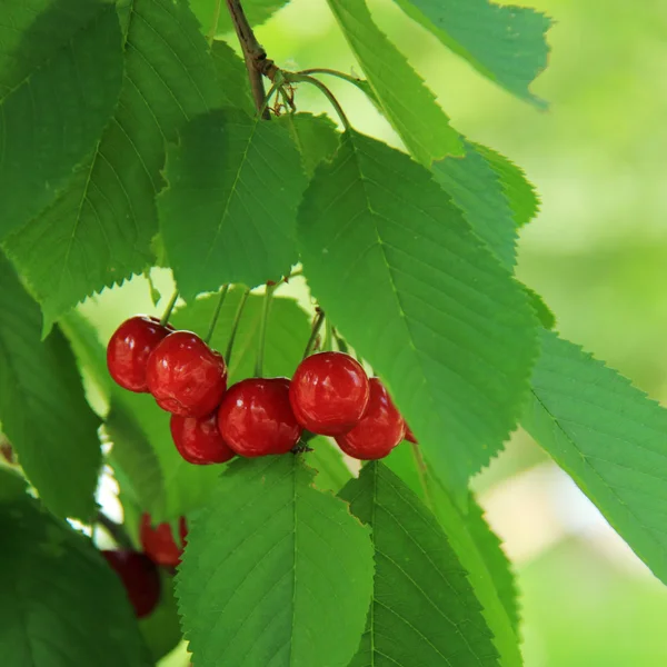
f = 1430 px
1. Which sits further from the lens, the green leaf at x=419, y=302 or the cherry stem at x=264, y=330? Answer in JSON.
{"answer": "cherry stem"}
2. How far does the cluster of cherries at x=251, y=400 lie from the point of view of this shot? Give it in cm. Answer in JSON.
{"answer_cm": 36.9}
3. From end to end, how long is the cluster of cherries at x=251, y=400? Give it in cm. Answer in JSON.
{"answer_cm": 8.1}
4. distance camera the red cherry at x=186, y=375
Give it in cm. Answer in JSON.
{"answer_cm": 37.0}
